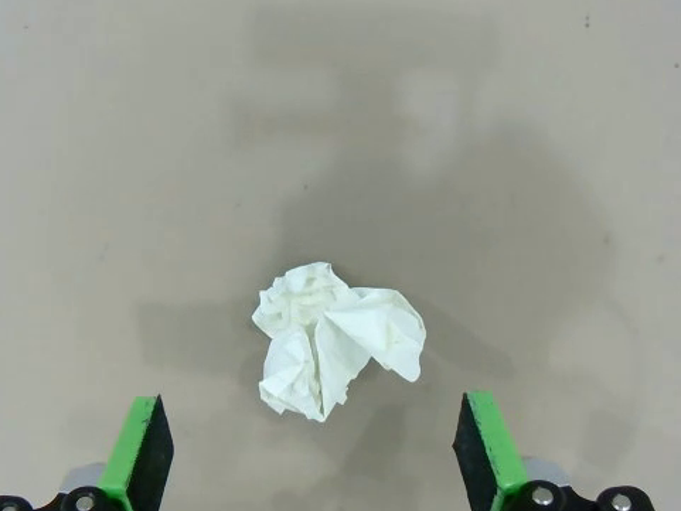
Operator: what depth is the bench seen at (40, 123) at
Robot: Around 173 millimeters.
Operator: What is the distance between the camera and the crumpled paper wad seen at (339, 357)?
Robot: Around 159 millimeters.
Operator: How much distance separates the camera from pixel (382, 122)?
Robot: Around 161 millimeters.
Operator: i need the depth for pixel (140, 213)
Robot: Around 178 millimeters.
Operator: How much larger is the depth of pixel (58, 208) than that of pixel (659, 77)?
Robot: Around 35 millimeters.
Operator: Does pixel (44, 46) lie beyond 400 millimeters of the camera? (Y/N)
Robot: N.
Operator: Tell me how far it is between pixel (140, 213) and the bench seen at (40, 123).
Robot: Around 57 millimeters.
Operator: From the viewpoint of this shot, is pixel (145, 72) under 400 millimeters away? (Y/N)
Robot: Y.
